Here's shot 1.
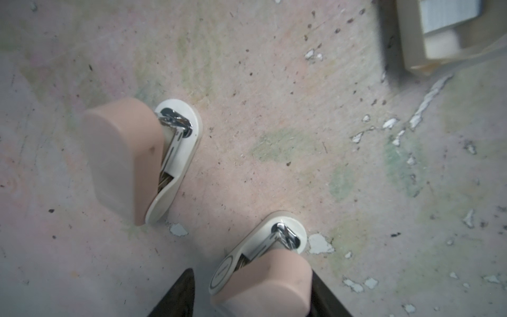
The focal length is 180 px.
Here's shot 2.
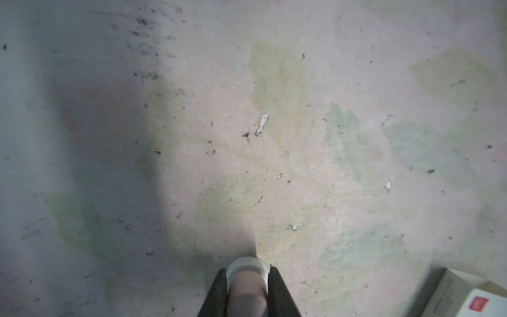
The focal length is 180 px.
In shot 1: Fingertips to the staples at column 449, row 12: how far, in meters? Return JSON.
{"estimate_m": 0.145}
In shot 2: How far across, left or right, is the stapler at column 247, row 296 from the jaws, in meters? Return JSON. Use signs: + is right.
{"right_m": 0.001}
